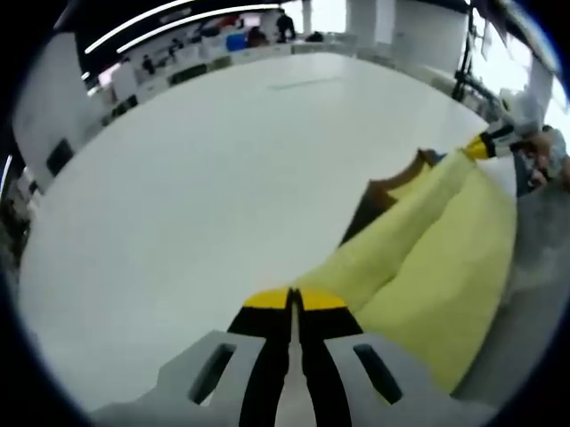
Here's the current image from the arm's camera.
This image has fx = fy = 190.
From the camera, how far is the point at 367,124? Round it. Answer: 28 cm
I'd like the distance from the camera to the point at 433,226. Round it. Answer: 15 cm
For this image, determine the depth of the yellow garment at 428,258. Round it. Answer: 13 cm
